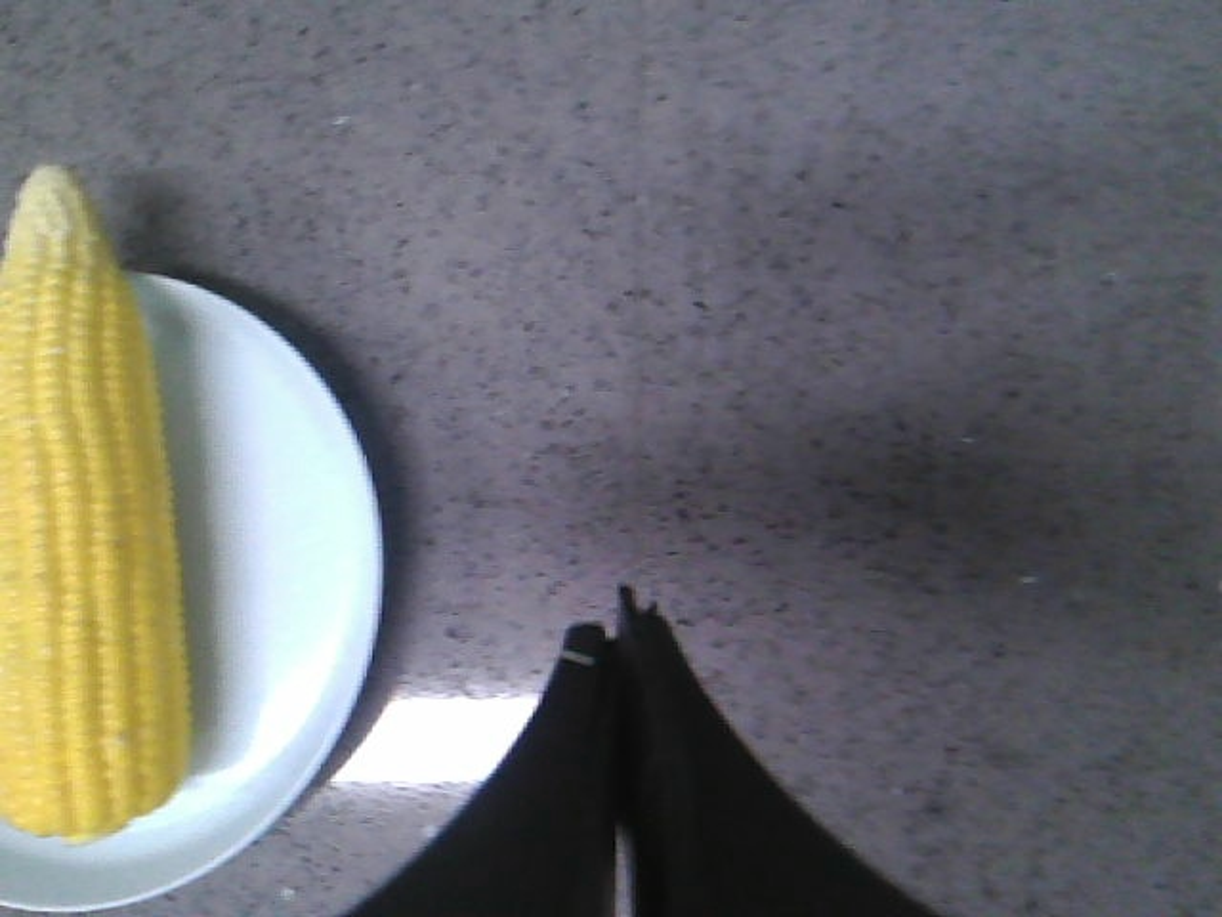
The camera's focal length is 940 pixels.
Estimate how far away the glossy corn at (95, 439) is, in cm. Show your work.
Real span ≈ 16.7 cm
Edge pixels: (95, 214), (95, 835)
Span in pixels = 835 - 214 = 621 px
Depth = focal length × real span / span in pixels = 940 × 16.7 / 621 = 25.3 cm
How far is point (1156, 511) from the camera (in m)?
0.268
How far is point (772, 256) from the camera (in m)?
0.286
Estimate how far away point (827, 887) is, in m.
0.063
